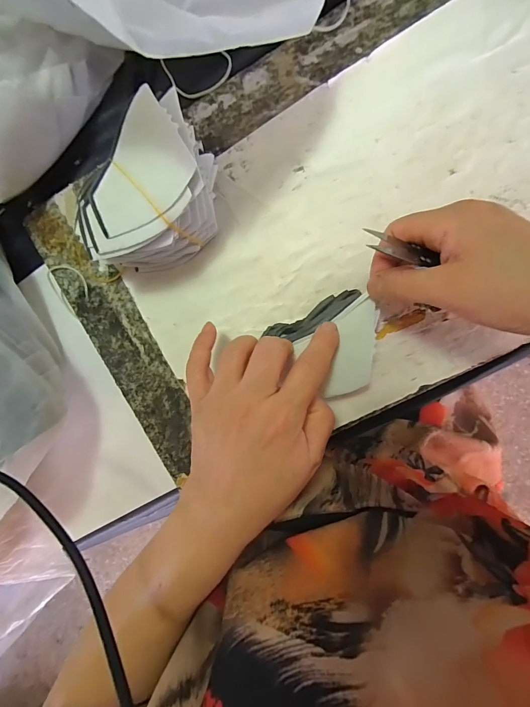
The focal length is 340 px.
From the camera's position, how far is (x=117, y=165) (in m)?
0.22

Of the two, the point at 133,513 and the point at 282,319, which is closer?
the point at 282,319

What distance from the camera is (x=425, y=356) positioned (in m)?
0.29

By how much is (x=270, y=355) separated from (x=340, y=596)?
182 millimetres

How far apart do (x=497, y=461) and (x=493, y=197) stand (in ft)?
1.03

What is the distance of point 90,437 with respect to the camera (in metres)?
0.36

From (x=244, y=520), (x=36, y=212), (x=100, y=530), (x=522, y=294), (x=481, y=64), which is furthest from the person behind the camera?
(x=100, y=530)

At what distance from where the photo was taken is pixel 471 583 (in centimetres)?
22.7

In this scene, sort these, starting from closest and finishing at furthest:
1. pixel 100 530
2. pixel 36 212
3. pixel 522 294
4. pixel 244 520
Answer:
pixel 522 294 < pixel 244 520 < pixel 36 212 < pixel 100 530

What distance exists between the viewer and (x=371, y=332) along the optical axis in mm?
258

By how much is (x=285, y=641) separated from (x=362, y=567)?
0.254 ft

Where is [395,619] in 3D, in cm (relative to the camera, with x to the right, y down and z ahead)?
(8.4, 17.2, 22.0)

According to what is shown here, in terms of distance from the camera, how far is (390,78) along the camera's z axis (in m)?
0.26

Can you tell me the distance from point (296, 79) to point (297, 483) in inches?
11.83

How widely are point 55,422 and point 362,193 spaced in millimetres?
318

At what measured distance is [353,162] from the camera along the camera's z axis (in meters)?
0.27

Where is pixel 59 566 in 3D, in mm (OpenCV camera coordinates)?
(-213, 221, 353)

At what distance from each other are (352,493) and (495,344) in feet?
0.61

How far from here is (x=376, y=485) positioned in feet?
1.08

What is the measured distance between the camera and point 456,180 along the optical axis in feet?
0.87

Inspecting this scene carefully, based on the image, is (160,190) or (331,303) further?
(331,303)

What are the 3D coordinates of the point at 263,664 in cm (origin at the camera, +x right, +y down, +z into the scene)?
(-0.1, 18.1, 19.8)
